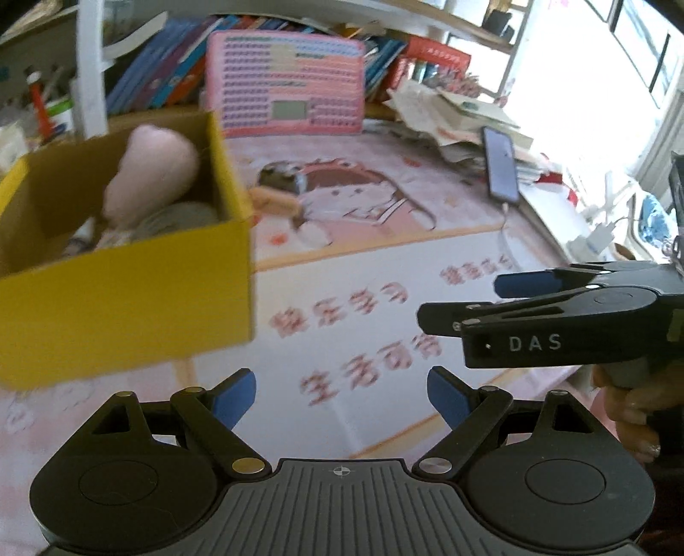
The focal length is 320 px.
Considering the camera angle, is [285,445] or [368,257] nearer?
[285,445]

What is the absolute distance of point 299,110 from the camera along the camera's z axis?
534 mm

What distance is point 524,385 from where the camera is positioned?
27.2 cm

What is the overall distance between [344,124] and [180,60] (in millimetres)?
363

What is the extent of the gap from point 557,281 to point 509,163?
0.46 meters

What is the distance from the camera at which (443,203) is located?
1.563 feet

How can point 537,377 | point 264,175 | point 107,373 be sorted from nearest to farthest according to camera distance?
1. point 107,373
2. point 537,377
3. point 264,175

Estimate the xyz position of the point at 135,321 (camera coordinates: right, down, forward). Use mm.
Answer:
(-132, 17, 173)

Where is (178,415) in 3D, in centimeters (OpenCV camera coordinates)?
(-4.7, 3.5, 7.9)

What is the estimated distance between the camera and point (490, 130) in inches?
20.41

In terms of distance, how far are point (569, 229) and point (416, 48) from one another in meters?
0.56

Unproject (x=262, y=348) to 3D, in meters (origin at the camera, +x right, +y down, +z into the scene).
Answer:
(-0.064, 0.042, 0.247)

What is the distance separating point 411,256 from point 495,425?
305 millimetres

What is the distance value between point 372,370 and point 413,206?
0.28 metres

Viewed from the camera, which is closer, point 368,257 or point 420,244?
point 368,257

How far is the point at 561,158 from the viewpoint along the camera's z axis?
1.10 meters

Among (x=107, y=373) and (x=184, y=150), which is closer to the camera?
(x=107, y=373)

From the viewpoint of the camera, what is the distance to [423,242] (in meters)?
0.39

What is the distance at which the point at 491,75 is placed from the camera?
65.6 cm

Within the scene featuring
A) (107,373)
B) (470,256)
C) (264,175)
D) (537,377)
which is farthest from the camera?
(470,256)

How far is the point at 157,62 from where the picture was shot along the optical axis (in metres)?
0.41

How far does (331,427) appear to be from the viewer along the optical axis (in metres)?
0.22

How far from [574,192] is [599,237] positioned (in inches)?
35.46
